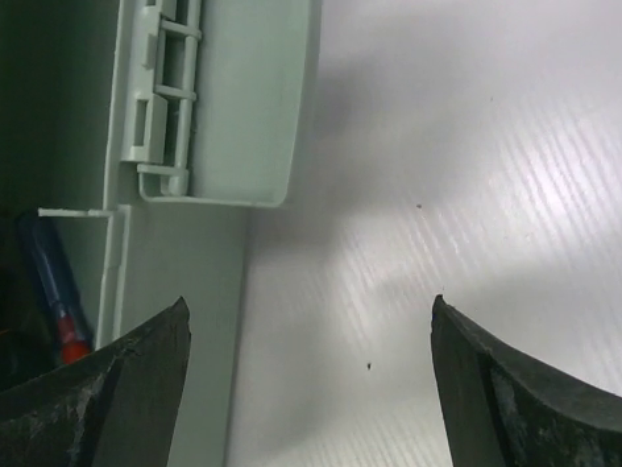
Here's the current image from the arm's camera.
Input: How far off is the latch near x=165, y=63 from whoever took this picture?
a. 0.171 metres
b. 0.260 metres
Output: a
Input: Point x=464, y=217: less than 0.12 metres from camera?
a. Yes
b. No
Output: b
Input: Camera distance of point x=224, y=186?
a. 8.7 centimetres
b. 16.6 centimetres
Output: b
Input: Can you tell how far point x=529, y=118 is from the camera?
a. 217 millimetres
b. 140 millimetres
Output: a
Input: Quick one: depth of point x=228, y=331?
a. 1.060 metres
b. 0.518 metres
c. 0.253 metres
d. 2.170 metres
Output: c
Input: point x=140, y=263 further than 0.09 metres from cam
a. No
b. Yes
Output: b
